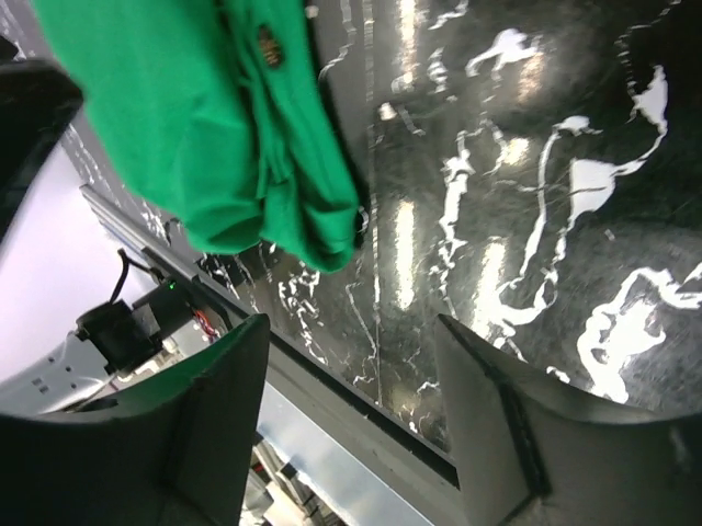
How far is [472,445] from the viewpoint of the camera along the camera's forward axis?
10.3 centimetres

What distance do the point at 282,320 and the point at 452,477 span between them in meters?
0.198

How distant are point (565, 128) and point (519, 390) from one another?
0.086m

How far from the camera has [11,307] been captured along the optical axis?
0.702m

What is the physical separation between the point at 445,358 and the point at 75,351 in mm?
474

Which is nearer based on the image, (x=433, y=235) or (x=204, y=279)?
(x=433, y=235)

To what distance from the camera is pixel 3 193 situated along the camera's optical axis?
0.108 metres

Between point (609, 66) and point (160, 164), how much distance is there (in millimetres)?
244

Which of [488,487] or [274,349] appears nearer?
[488,487]

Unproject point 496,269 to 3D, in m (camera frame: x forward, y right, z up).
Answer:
(0.182, 0.060, -0.001)

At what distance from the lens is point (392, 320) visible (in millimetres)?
265

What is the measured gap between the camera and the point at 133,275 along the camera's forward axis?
0.680 meters

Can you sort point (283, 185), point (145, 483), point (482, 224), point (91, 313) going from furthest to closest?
point (91, 313), point (283, 185), point (482, 224), point (145, 483)

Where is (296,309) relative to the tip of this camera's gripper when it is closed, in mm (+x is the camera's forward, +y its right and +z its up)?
(212, -47, -16)

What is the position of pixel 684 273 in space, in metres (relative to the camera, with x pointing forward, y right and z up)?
(0.129, 0.100, -0.002)

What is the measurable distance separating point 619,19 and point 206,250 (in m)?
0.208

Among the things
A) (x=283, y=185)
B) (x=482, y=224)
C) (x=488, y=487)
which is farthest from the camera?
(x=283, y=185)

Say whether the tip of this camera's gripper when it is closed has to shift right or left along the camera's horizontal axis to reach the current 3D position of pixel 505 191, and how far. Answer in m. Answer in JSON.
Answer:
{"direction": "right", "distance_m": 0.056}

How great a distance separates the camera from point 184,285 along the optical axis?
21.93 inches

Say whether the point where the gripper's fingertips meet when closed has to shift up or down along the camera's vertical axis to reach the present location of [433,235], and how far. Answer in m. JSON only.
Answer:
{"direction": "up", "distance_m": 0.034}

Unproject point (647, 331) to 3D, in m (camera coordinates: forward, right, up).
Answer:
(0.149, 0.103, -0.022)

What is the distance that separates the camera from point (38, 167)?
0.115 m

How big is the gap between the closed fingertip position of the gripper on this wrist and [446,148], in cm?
7.5

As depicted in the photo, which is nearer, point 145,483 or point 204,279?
point 145,483

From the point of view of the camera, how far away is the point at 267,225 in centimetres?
24.5

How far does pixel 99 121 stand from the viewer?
0.289 meters
